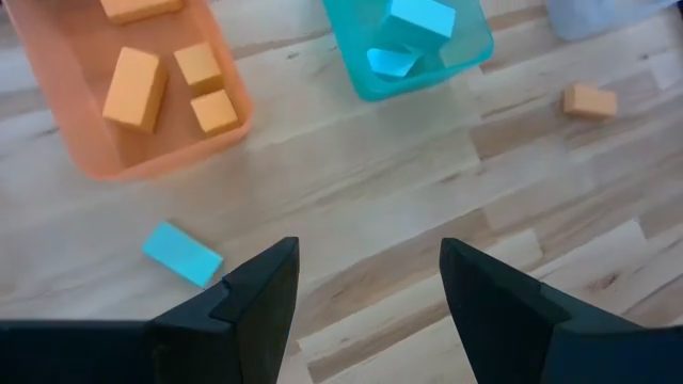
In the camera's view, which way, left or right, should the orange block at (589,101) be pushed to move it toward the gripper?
Left.

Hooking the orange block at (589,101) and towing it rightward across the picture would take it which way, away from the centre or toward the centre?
Away from the centre.

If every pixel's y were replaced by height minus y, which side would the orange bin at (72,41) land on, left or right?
Left.

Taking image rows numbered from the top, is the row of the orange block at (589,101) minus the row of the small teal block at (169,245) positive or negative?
Negative.

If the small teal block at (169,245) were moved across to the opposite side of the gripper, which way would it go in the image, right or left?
Right.

